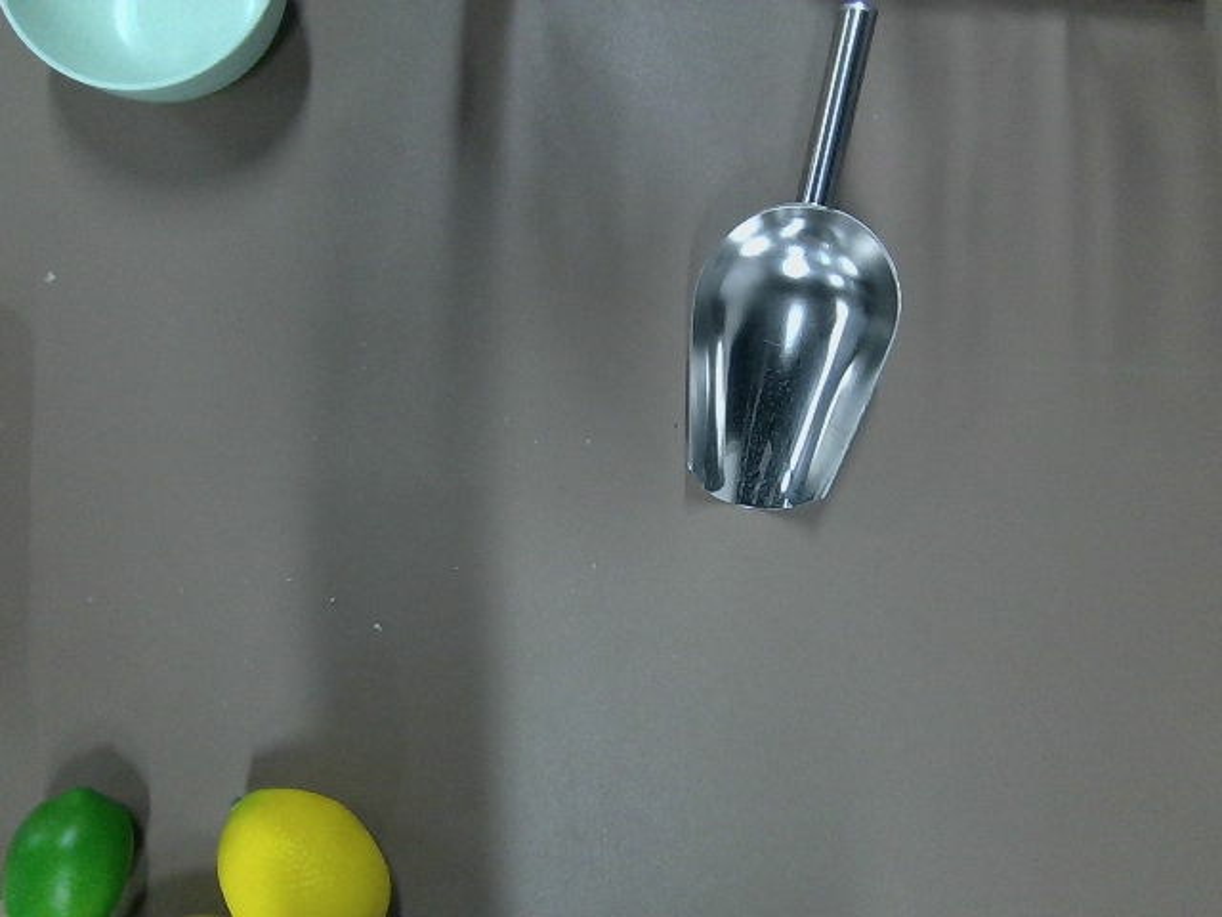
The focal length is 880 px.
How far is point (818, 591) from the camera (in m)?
0.45
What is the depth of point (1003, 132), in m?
0.46
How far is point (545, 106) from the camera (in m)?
0.46
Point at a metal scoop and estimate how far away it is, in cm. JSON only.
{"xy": [795, 310], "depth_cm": 42.2}
